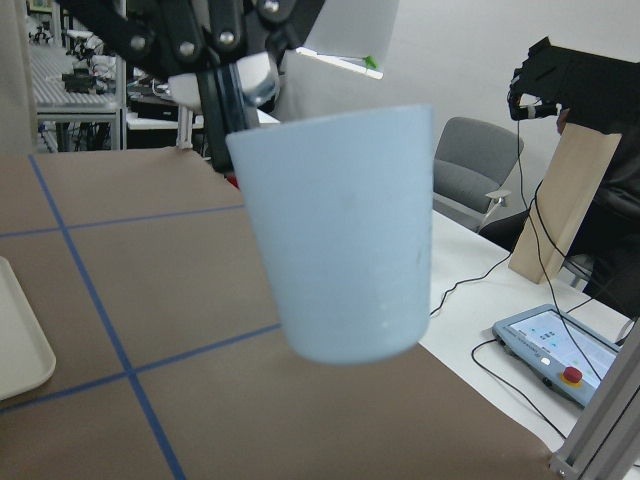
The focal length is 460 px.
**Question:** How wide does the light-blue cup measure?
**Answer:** 83 millimeters

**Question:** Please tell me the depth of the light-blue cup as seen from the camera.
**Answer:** 196 millimeters

